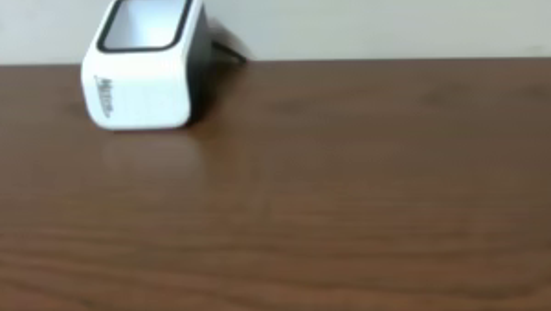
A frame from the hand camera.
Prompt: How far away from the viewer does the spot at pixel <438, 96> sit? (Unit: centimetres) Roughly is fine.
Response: 52

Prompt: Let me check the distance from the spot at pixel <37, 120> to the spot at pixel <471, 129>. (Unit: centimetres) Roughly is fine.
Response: 38

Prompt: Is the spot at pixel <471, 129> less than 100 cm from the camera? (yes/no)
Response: Yes.

